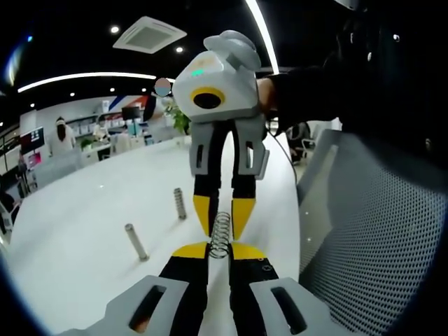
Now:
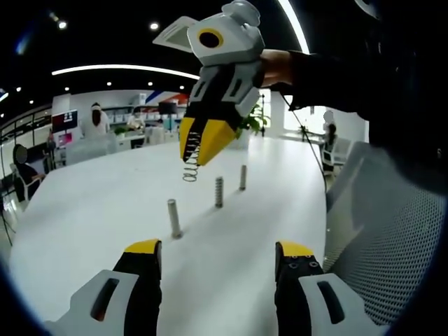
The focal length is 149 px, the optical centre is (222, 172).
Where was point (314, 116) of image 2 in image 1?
hidden
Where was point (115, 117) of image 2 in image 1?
[80, 128]
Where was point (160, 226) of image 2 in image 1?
[128, 248]
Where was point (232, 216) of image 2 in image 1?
[197, 227]
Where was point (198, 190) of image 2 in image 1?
[160, 201]
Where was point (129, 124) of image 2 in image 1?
[95, 134]
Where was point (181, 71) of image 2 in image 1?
[142, 73]
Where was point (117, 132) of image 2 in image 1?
[83, 145]
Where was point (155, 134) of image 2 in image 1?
[120, 142]
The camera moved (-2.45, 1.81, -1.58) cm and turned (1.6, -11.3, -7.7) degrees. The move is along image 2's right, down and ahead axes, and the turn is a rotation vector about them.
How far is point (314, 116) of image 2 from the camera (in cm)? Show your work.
In image 1: hidden, so can't triangulate
Depth by eye: about 330.1 cm
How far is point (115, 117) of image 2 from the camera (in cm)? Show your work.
In image 1: (80, 128)
Lens distortion: too large to triangulate
Depth by eye: about 330.3 cm
